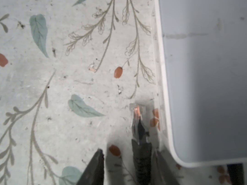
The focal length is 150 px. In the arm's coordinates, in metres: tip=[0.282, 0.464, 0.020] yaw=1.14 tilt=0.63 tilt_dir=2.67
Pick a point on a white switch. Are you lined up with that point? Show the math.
White switch: at (223, 68)
Going straight down, the gripper lands at: (126, 154)
Error right in the picture ~ 0.055 m
Error up in the picture ~ 0.051 m
Picture right, in the arm's axes = (cos(yaw), sin(yaw)) = (cos(1.14), sin(1.14)) = (0.418, 0.909)
Picture up, in the arm's axes = (-sin(yaw), cos(yaw)) = (-0.909, 0.418)
Move = error right * picture right + error up * picture up = 0.055 * (0.418, 0.909) + 0.051 * (-0.909, 0.418) = (-0.023, 0.071) m
New position = tip + move = (0.282, 0.464) + (-0.023, 0.071) = (0.259, 0.535) m
Distance to move = sqrt((-0.023)**2 + 0.071**2) = 0.075 m
Lined up (within 0.02 m)? 0.075 >= 0.02, so no
